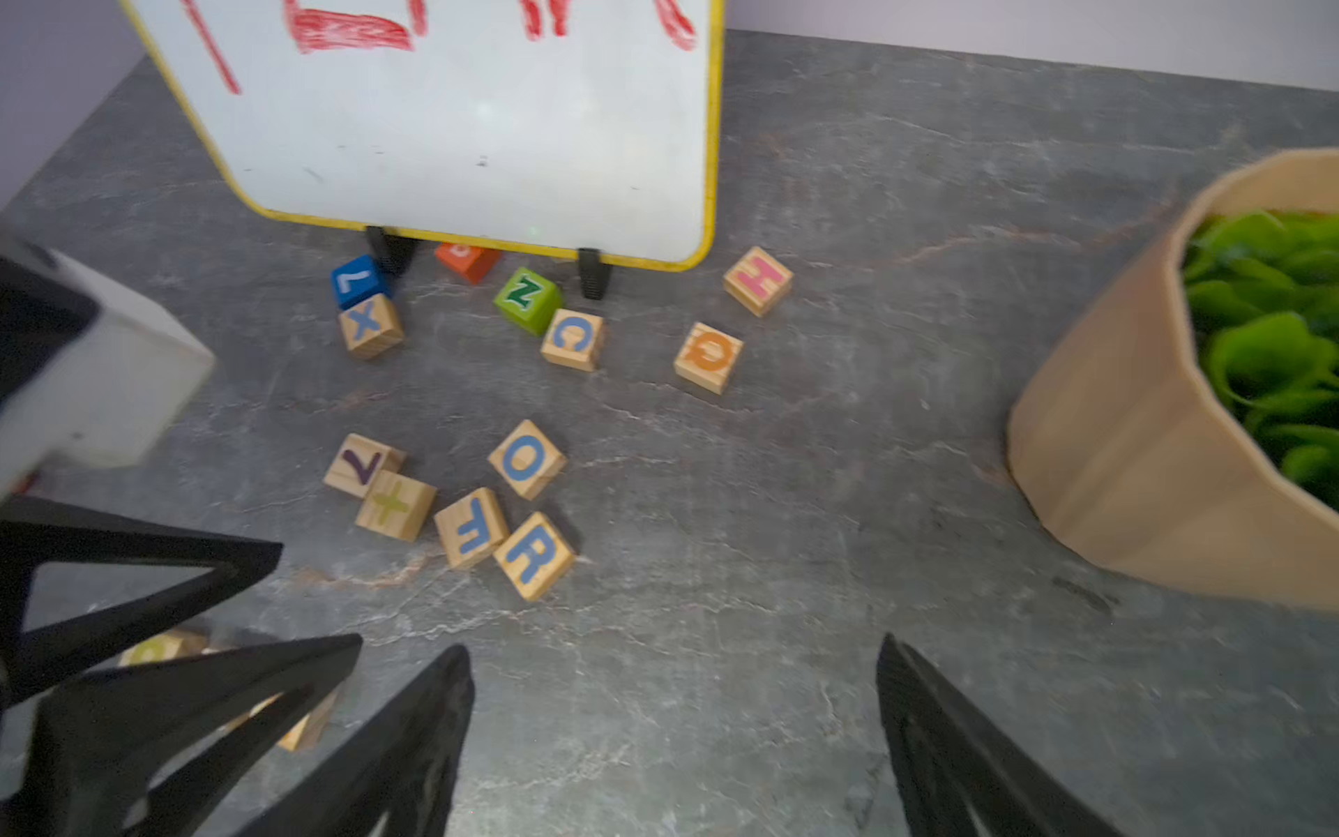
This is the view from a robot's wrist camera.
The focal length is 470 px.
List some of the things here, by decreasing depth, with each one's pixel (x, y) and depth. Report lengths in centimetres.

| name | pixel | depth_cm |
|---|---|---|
| wooden letter block | [354, 282] | 31.4 |
| wooden letter block | [472, 263] | 31.1 |
| wooden letter block | [372, 326] | 30.0 |
| green letter block | [528, 299] | 28.8 |
| wooden letter block | [757, 281] | 28.3 |
| wooden letter block | [573, 339] | 28.1 |
| wooden letter block | [359, 458] | 27.0 |
| wooden letter block | [708, 356] | 26.9 |
| wooden letter block | [526, 459] | 25.9 |
| wooden letter block | [395, 505] | 25.7 |
| wooden letter block | [471, 529] | 24.8 |
| whiteboard with yellow frame | [556, 127] | 24.8 |
| wooden letter block | [173, 644] | 24.2 |
| wooden letter block | [535, 555] | 24.0 |
| beige plant pot | [1121, 446] | 16.4 |

